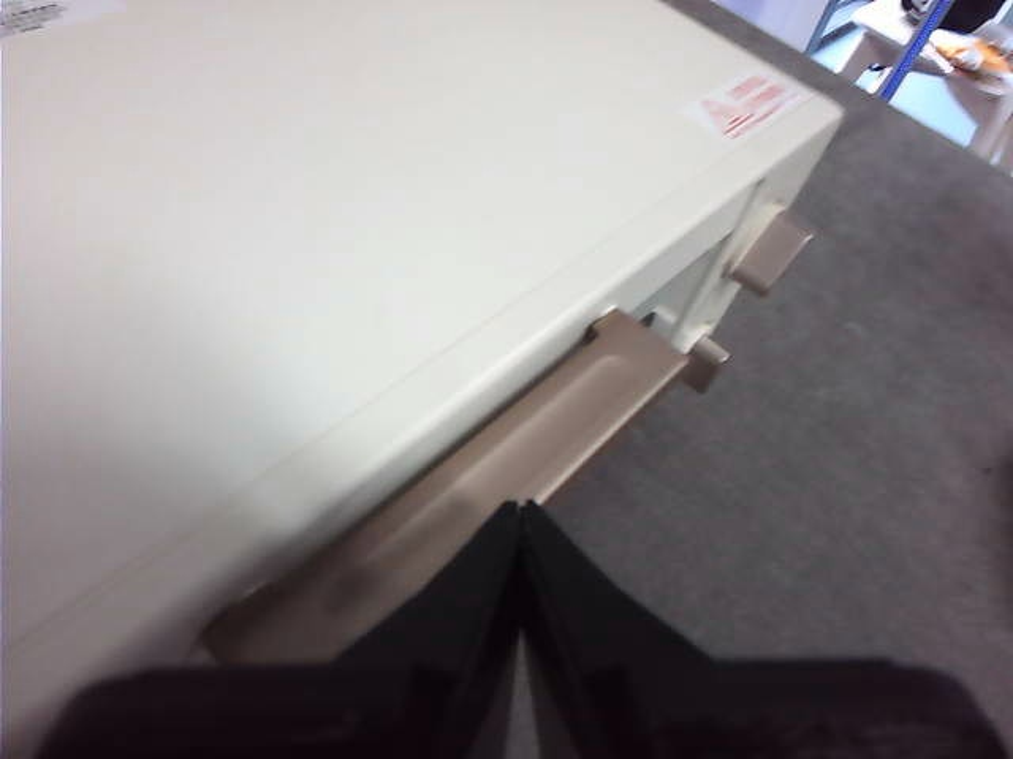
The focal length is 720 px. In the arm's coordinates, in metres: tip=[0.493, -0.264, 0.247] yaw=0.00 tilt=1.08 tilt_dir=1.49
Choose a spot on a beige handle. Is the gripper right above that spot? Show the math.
Beige handle: pixel (537, 443)
Where the gripper would land: (510, 597)
Offset right in the picture ~ 0.008 m
Offset up in the picture ~ 0.044 m
Picture right, in the arm's axes = (cos(yaw), sin(yaw)) = (cos(0.00), sin(0.00)) = (1.000, 0.000)
Picture up, in the arm's axes = (-sin(yaw), cos(yaw)) = (0.000, 1.000)
Move = offset right * picture right + offset up * picture up = 0.008 * (1.000, 0.000) + 0.044 * (0.000, 1.000) = (0.008, 0.044) m
Goal = tip + move = (0.493, -0.264) + (0.008, 0.044) = (0.501, -0.220) m
Distance to move = sqrt(0.008**2 + 0.044**2) = 0.045 m
Lined up (within 0.02 m)? 0.045 >= 0.02, so no
